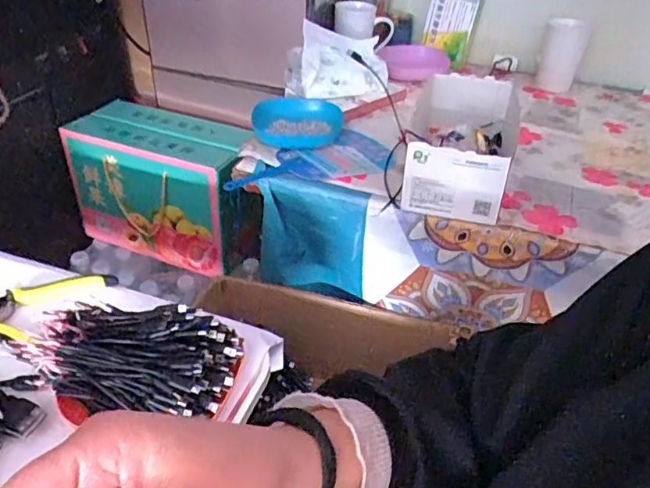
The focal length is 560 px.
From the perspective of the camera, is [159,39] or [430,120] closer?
[430,120]

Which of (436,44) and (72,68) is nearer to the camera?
(72,68)

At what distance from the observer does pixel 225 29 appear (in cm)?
97.0

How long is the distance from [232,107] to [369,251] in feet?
1.45

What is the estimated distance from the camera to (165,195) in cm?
97.2

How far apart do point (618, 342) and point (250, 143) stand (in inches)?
24.52

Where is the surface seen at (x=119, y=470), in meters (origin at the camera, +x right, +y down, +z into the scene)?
(-0.075, 0.083, 0.203)

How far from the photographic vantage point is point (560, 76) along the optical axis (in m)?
1.21

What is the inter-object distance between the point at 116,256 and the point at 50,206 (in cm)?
14.9

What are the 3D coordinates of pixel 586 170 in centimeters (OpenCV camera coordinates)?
(37.3, -10.5, 79.3)

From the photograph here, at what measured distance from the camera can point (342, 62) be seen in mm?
896

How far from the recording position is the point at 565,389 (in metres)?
0.29

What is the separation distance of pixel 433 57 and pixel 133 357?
2.994 feet

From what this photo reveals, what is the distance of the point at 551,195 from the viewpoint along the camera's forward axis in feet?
2.47

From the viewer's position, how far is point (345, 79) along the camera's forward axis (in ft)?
2.91

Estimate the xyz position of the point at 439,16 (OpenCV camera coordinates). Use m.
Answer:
(0.230, -0.457, 1.113)

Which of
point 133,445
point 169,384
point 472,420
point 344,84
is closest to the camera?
point 133,445

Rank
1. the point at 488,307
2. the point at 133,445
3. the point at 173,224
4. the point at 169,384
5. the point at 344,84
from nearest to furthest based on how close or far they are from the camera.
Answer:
the point at 133,445 → the point at 169,384 → the point at 488,307 → the point at 344,84 → the point at 173,224

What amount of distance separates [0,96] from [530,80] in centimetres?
101.5

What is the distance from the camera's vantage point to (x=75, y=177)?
40.93 inches

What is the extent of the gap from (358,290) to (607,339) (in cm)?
59.6

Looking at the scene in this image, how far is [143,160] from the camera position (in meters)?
0.94
